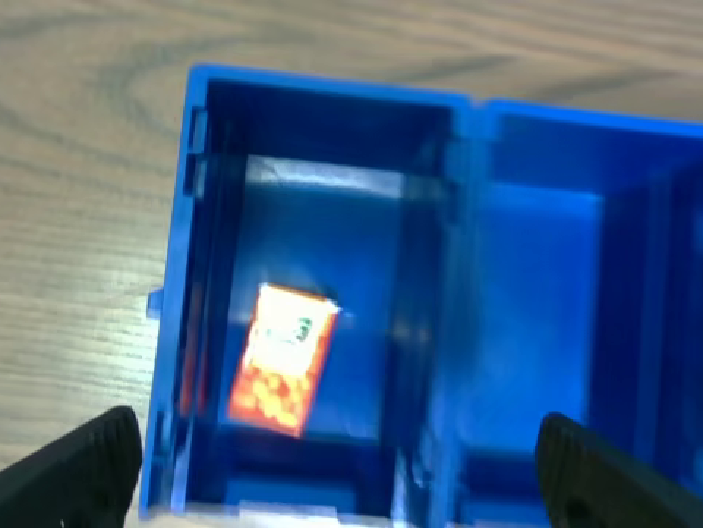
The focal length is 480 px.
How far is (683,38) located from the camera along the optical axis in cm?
25.9

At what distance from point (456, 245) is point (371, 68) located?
0.432 feet

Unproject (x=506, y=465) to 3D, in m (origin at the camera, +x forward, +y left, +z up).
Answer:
(0.229, -0.073, -0.096)

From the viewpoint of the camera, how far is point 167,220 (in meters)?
0.232

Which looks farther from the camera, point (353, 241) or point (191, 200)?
point (353, 241)

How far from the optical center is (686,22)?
0.259m

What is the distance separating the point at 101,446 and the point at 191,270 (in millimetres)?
77

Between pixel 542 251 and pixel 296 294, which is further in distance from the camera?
pixel 542 251

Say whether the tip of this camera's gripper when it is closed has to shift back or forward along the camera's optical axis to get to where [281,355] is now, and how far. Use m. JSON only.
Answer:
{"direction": "forward", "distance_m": 0.102}

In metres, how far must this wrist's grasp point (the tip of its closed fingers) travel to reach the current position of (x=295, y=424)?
0.108

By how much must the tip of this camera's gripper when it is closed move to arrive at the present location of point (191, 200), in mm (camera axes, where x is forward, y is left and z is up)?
(54, 47, 57)

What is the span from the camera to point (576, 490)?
77mm

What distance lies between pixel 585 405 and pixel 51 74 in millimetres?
313

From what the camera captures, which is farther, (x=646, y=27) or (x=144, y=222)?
(x=646, y=27)

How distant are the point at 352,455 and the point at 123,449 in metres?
0.146

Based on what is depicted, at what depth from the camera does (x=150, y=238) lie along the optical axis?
230mm

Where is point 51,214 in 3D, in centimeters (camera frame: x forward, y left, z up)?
(22.7, 14.9, 2.4)

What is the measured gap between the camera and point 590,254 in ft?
0.790

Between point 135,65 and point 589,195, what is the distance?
23.8 centimetres

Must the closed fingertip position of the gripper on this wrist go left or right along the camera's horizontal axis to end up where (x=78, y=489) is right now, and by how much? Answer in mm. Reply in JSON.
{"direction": "left", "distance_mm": 42}

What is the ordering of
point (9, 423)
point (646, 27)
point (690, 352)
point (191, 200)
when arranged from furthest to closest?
point (646, 27) → point (9, 423) → point (690, 352) → point (191, 200)

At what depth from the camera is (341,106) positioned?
16.5 centimetres

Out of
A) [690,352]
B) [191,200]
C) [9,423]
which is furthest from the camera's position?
[9,423]

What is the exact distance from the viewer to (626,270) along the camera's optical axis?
0.728 ft

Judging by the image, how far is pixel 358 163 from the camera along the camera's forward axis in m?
0.225

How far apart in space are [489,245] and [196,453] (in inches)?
6.44

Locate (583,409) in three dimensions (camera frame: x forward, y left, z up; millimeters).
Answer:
(237, -113, -71)
